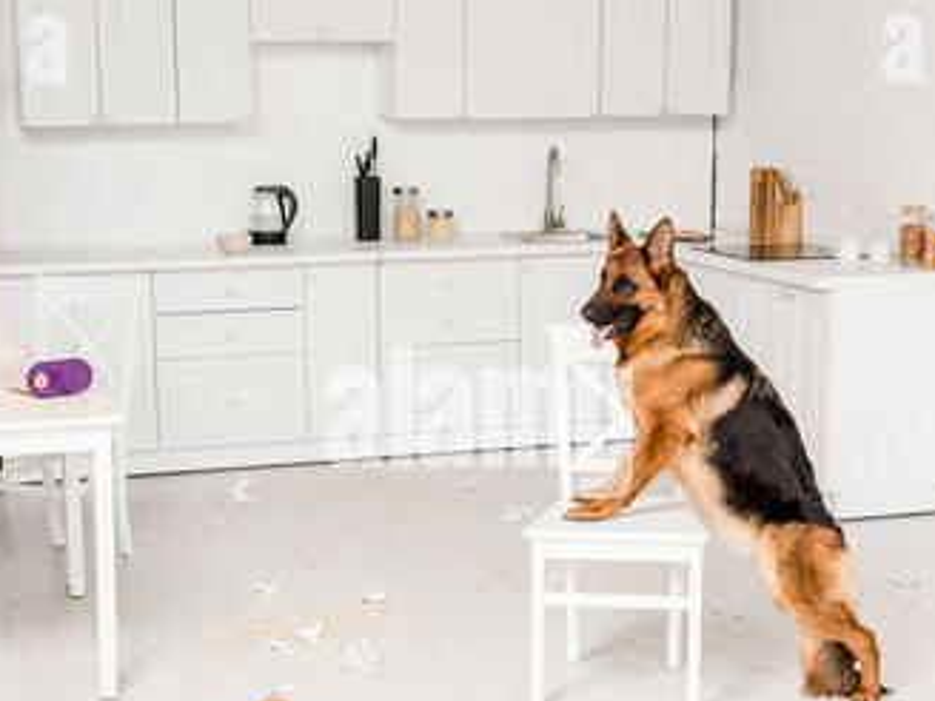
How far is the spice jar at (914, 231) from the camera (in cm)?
581.2
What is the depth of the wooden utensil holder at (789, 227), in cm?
659.4
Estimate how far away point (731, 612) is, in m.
4.660
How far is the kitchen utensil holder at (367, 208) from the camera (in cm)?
677.3
